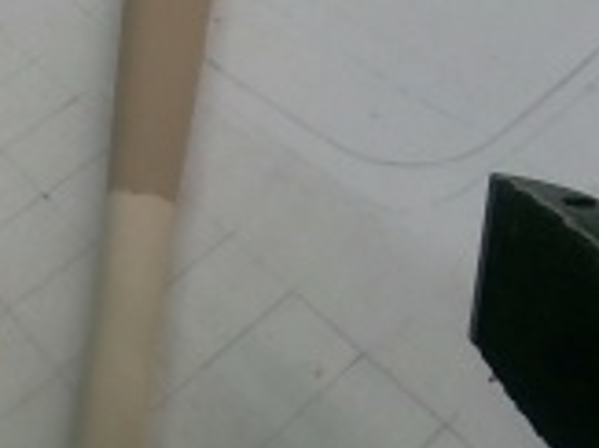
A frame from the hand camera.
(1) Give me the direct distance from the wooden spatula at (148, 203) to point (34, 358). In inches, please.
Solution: approximately 1.7 in
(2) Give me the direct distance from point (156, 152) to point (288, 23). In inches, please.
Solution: approximately 2.2 in
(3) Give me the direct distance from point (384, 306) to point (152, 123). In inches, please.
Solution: approximately 2.7 in
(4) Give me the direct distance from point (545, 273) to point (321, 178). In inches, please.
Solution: approximately 3.7 in
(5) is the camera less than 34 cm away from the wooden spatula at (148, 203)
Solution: yes
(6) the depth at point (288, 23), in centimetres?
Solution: approximately 21.2 cm
